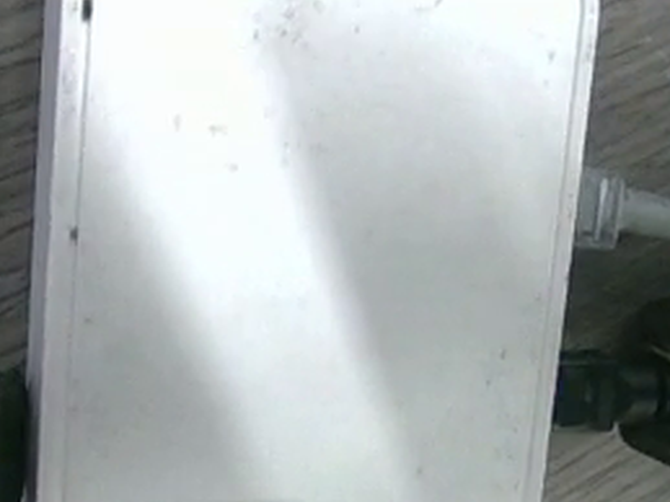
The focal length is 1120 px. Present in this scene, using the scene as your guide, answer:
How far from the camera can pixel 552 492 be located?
0.185m

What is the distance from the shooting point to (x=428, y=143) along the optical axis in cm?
14.3

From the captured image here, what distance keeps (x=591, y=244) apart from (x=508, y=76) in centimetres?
3.9

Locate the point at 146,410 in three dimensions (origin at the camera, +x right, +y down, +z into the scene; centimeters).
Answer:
(-2.3, 1.9, 13.6)

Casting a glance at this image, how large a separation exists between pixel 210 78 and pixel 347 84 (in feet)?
0.057

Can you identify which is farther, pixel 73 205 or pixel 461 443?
pixel 461 443

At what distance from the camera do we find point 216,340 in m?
0.139

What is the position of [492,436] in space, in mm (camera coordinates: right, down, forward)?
(22, 25, 152)

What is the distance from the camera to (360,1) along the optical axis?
0.136 meters

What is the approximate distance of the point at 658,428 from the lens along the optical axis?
172mm

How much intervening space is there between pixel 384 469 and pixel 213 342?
2.9 centimetres

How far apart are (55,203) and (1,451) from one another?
0.033 metres

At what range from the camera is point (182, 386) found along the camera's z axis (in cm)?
13.7

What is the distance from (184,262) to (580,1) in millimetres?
61

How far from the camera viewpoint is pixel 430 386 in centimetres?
14.9

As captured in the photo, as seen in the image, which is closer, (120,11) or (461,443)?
(120,11)

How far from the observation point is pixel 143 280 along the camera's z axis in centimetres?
13.4

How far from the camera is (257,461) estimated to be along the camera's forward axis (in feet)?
0.464

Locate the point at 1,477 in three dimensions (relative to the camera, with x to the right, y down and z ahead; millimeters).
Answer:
(-41, 28, 139)
